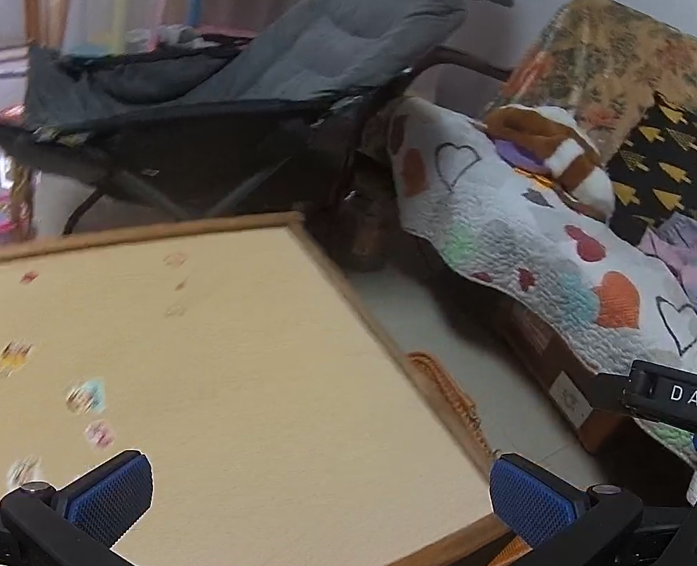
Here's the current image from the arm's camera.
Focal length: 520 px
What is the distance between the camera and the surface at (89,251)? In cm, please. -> Close to 44.6 centimetres.
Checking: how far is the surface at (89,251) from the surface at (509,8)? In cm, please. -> About 164.4 centimetres.
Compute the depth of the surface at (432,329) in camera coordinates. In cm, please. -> Approximately 126.3 centimetres.
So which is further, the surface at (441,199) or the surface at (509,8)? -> I'd go with the surface at (509,8).
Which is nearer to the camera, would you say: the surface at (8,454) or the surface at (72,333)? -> Looks like the surface at (8,454).
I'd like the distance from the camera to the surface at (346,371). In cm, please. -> Its depth is about 39.9 centimetres.
